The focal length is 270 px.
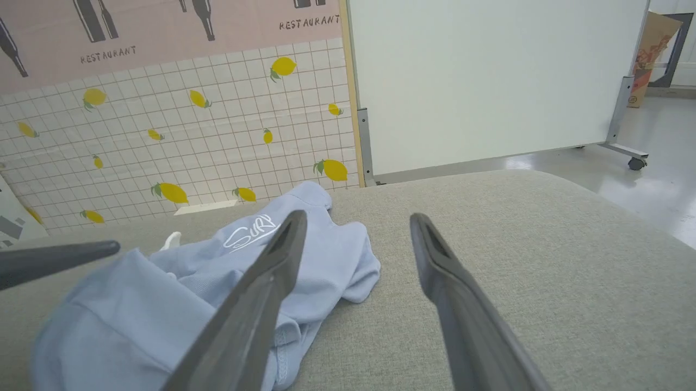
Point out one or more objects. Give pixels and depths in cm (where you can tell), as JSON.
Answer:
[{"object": "shirt", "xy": [244, 254]}, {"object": "wheeled white board", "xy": [489, 82], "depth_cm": 107.4}]

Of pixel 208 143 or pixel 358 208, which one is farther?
pixel 208 143

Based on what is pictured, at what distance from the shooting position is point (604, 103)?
45.64 inches

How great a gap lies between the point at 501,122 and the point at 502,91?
13.2 centimetres

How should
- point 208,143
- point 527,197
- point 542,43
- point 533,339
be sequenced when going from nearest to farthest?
point 533,339 < point 527,197 < point 208,143 < point 542,43

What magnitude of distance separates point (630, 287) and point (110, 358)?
1.377ft

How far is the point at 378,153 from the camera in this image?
1174mm

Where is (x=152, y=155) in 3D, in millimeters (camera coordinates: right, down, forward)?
(-670, -137, 902)

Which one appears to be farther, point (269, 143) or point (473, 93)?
point (473, 93)

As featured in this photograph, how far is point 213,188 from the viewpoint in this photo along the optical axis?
97.6cm

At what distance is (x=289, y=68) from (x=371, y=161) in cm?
51.8

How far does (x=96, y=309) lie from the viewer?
0.563ft

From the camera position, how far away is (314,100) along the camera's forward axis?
34.12 inches

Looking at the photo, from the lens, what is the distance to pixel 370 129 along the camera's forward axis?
3.680 feet

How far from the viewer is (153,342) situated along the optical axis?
0.544 feet

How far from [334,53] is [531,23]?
0.789m

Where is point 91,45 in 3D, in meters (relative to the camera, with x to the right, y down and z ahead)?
(-0.751, -0.440, 0.737)

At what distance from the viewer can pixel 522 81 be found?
1.082m
